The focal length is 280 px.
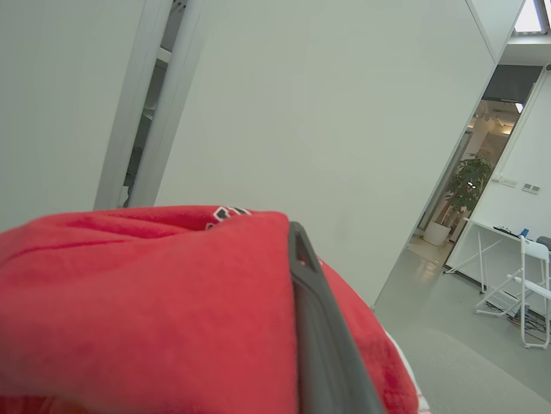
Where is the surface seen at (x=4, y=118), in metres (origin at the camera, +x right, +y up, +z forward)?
(-0.331, 0.109, 0.328)

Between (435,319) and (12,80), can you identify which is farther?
(435,319)

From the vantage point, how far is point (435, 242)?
14.098 feet

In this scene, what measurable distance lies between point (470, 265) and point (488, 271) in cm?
21.4

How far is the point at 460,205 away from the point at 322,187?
414.6 centimetres

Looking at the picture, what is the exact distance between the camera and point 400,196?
0.928 meters

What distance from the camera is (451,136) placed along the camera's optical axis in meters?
0.981

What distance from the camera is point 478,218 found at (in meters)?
3.472

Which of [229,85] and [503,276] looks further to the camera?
[503,276]

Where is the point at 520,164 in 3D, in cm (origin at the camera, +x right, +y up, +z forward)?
(283.8, 49.4, 318.1)

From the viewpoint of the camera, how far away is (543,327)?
9.276 feet

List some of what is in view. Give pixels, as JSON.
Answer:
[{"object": "red garment", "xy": [136, 299]}]

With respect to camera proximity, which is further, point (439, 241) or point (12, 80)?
point (439, 241)

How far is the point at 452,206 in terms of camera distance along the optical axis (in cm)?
410.5

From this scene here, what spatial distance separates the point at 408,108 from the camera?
0.788 metres

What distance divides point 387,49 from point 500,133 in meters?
4.274

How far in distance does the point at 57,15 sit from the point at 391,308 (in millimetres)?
2315

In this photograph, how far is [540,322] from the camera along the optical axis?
2.872 metres
